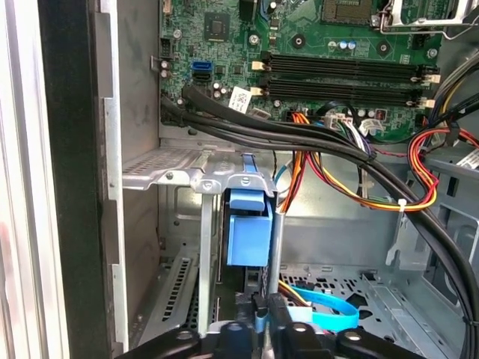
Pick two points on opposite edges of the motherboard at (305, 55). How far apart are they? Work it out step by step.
True size ≈ 24.0 cm
Edge pixels: (160, 29), (437, 80)
Size in pixels = √((437 − 160)² + (80 − 29)²) = 282 px
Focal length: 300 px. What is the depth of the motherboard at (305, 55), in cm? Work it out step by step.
Depth = focal length × true size / size in pixels = 300 × 24.0 / 282 = 25.5 cm
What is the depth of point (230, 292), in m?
0.161
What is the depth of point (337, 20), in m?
0.251
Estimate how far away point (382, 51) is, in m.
0.258
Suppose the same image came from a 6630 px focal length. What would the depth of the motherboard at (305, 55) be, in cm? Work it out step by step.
Depth = focal length × true size / size in pixels = 6630 × 24.0 / 282 = 564.3 cm
